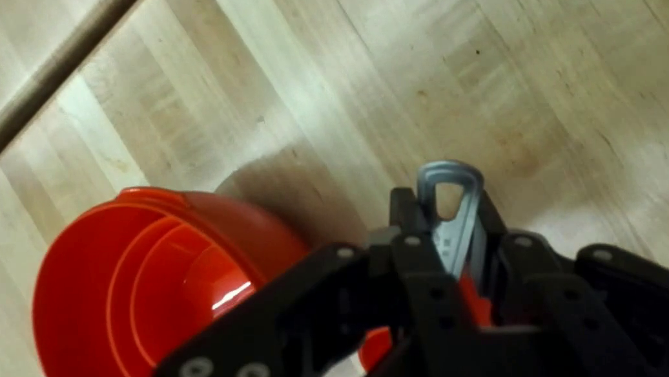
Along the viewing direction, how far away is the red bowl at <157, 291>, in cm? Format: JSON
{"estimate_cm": 25.1}

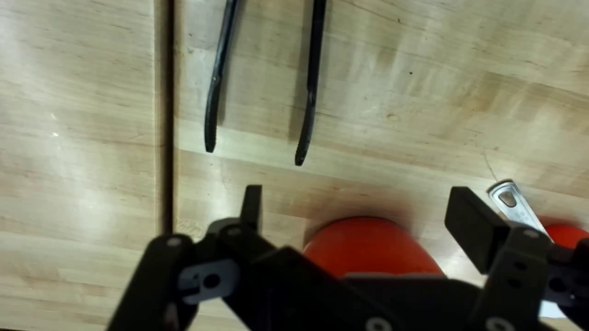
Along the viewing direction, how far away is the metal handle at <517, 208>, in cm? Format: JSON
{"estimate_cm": 26.4}

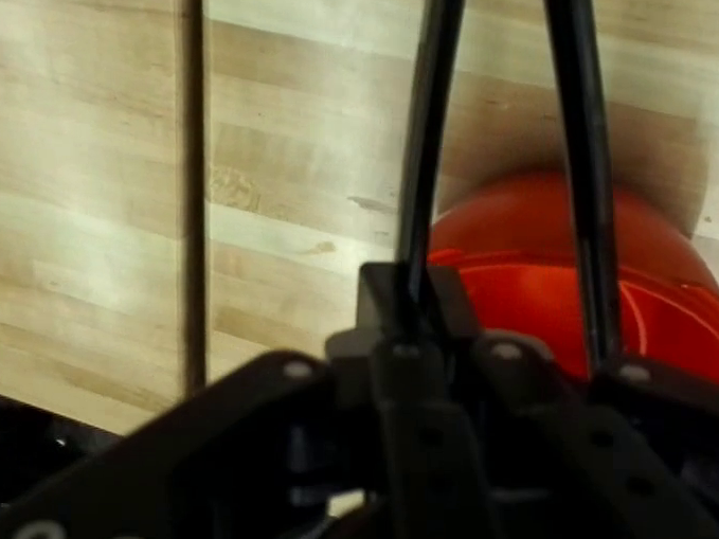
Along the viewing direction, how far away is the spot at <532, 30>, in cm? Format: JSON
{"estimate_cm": 29.8}

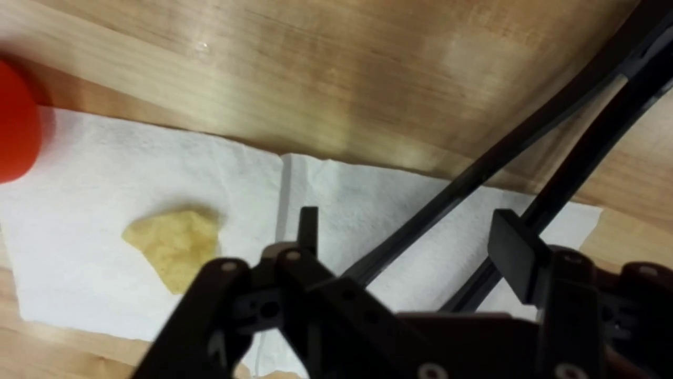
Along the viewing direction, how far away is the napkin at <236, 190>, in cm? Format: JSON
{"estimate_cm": 19.6}

